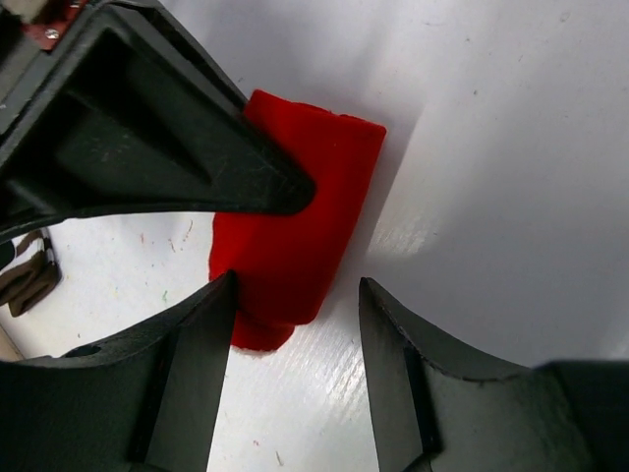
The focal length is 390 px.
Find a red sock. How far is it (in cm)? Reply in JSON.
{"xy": [285, 258], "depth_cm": 14.2}
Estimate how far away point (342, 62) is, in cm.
16.1
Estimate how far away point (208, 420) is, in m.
0.112
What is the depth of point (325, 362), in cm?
17.0
